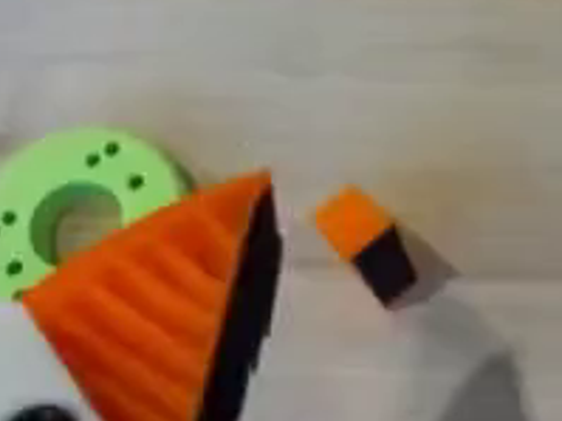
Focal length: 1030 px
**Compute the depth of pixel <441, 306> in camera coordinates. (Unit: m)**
0.422 metres.

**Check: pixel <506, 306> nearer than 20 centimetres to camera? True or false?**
False.

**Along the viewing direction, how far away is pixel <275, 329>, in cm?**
43.5 centimetres.

